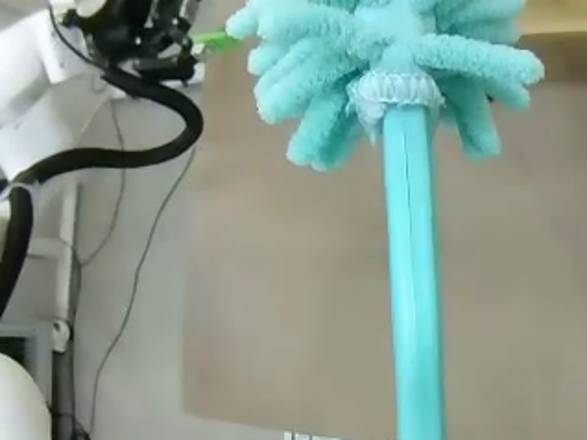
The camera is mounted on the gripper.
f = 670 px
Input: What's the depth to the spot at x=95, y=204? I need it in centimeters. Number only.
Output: 261.6
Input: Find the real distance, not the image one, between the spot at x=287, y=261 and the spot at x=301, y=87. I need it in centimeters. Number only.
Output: 72.5
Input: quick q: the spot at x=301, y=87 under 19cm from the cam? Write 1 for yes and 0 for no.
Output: 1
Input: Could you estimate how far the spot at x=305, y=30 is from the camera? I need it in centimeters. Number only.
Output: 13.2
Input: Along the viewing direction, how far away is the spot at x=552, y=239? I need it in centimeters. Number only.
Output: 66.6
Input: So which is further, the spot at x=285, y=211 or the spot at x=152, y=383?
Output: spot at x=152, y=383
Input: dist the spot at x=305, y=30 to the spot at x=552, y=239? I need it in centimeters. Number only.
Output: 60.0
